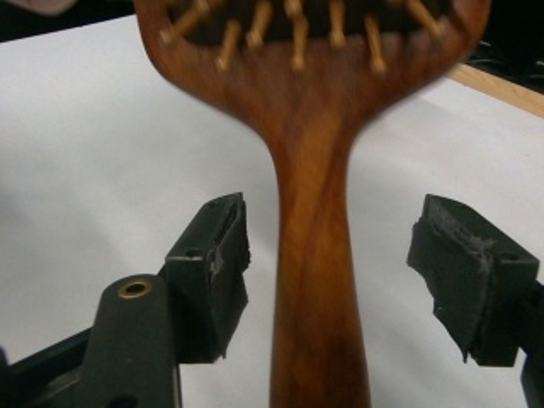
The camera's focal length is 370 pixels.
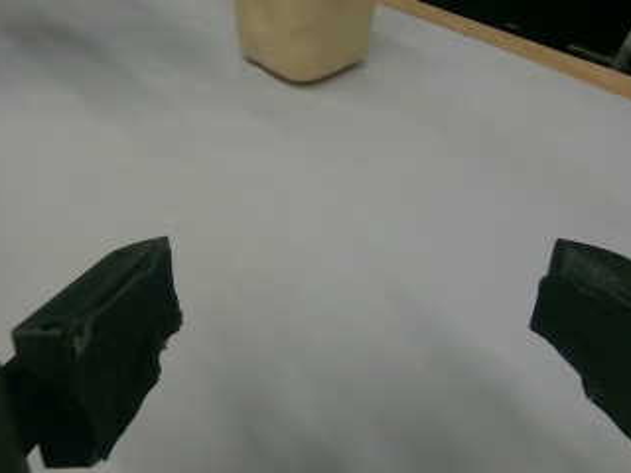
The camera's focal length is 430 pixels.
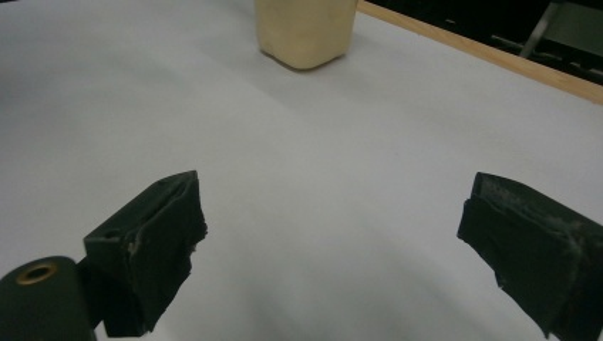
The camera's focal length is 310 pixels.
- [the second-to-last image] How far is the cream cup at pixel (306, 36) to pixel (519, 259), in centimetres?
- 19.4cm
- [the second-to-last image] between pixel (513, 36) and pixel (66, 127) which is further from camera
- pixel (513, 36)
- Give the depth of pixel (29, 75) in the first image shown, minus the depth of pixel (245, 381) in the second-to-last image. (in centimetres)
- 22.3cm
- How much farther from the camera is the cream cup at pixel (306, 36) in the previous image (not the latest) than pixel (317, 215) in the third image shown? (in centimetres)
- 8.5cm
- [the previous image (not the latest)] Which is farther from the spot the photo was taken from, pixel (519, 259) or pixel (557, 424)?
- pixel (519, 259)
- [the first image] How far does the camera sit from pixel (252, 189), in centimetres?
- 27.3cm
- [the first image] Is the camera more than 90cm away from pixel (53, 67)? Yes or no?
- no
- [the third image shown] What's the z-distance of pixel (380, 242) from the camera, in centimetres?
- 18.8cm
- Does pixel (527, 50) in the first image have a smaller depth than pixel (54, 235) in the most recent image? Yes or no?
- no
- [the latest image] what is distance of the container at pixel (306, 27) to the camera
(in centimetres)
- 28.0cm
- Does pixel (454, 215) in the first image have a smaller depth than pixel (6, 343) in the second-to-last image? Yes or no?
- yes
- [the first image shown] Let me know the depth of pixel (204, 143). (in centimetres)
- 31.1cm
